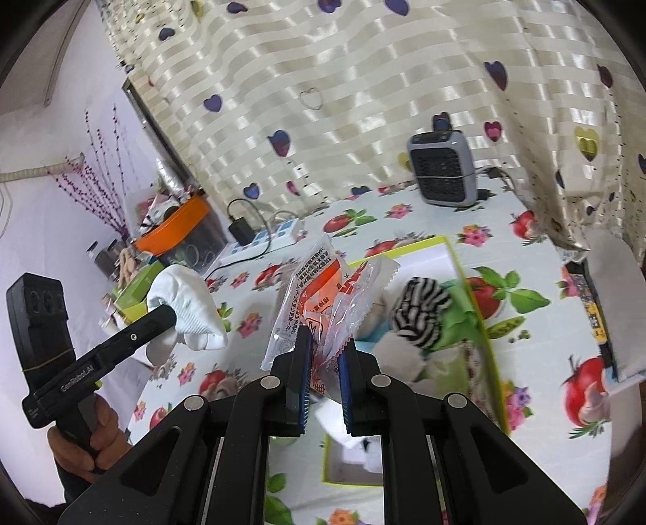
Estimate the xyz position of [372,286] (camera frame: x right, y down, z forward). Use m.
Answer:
(0.021, 0.006, 0.100)

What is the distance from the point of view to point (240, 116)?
1.616ft

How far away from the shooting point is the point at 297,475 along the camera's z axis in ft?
0.623

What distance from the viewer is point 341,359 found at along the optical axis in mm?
95

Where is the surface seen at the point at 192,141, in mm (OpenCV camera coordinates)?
(-351, -350, 542)

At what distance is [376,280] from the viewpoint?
100mm

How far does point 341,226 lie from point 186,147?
0.494 m

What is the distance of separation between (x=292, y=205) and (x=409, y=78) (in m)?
0.445

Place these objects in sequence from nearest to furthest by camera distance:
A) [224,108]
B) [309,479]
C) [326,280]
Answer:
[326,280] → [309,479] → [224,108]

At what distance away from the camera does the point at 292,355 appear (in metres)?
0.097

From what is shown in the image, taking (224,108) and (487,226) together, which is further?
(224,108)

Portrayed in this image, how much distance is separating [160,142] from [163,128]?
133mm

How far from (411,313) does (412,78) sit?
0.450 metres

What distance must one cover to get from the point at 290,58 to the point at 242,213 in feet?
1.515

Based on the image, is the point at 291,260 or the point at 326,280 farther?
the point at 291,260

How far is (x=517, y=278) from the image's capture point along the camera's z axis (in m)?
0.231

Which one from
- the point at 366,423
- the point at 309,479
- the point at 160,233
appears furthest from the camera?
the point at 160,233

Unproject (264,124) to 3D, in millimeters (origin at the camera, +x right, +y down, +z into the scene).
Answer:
(-131, -336, 489)

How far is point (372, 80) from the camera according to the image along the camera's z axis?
15.14 inches

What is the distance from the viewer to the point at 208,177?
2.051ft

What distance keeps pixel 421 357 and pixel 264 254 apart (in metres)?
0.483

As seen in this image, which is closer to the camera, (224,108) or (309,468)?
(309,468)

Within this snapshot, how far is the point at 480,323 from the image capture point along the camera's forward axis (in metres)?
0.194
